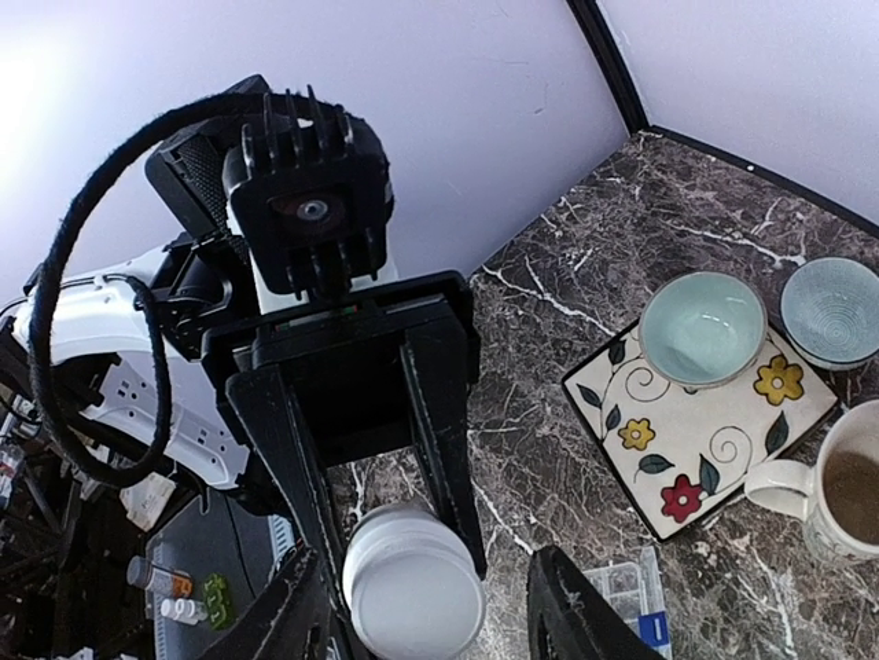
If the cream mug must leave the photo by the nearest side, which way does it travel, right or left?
right
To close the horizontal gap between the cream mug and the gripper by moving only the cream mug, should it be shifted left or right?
left
